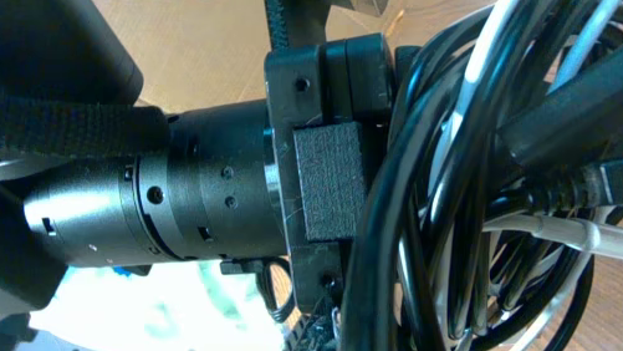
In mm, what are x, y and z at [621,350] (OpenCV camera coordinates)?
(233, 132, 282)

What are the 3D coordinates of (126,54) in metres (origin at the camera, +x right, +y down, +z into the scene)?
(-0.057, -0.038, 0.130)

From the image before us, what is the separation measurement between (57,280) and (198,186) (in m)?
0.08

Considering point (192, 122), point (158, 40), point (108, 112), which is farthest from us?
point (158, 40)

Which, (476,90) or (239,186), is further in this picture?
(239,186)

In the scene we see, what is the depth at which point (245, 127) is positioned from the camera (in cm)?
12.6

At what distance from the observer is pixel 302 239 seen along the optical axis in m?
0.09

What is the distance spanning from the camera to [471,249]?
9.0 cm

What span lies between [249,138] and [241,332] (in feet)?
3.46

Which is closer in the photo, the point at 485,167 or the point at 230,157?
the point at 485,167

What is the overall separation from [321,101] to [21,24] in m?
0.07

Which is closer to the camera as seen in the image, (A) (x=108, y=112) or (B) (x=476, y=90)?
(B) (x=476, y=90)

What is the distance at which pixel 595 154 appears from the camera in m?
0.09

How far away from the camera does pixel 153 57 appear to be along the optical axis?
2.664 ft

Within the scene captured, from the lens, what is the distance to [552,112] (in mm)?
80

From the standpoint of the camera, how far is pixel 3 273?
0.471 feet

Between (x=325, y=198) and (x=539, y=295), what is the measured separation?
0.264 ft

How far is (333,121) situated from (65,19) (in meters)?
0.07

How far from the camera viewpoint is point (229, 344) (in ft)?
3.50

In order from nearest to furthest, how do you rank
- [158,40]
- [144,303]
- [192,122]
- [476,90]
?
[476,90]
[192,122]
[158,40]
[144,303]

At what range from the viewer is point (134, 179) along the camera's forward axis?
0.432ft

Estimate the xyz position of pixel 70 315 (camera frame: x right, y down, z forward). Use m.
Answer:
(-0.534, 0.311, 0.918)

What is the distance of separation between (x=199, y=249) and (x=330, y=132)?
69mm
